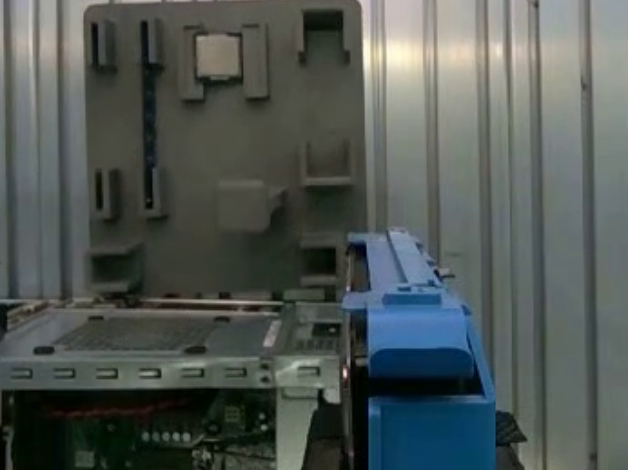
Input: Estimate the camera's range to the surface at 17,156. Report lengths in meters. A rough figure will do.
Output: Its depth is about 0.56 m.
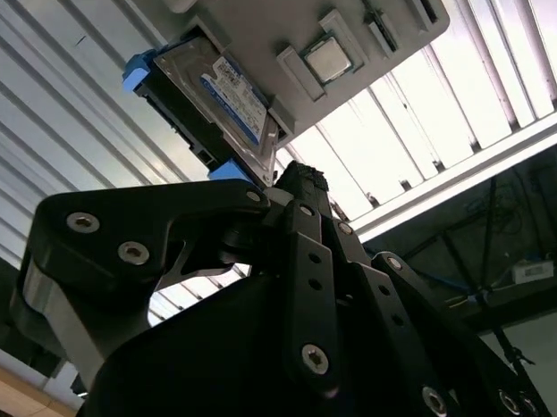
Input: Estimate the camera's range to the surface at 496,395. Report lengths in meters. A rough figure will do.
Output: Its depth is about 0.08 m.
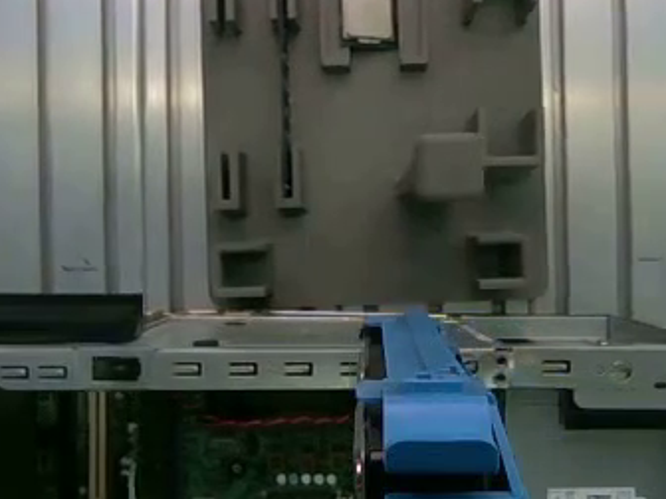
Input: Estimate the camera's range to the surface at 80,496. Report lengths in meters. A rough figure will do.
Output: Its depth is about 0.47 m.
